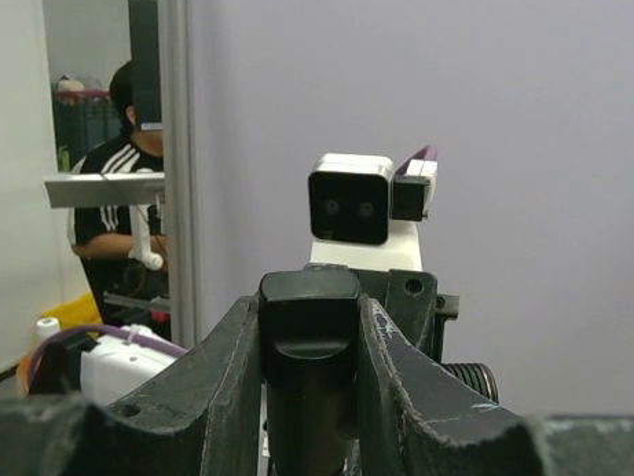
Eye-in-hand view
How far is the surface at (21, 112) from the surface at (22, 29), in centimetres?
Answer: 38.8
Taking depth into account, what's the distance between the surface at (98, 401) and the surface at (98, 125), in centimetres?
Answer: 306.8
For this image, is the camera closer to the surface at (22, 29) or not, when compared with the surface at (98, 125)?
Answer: Yes.
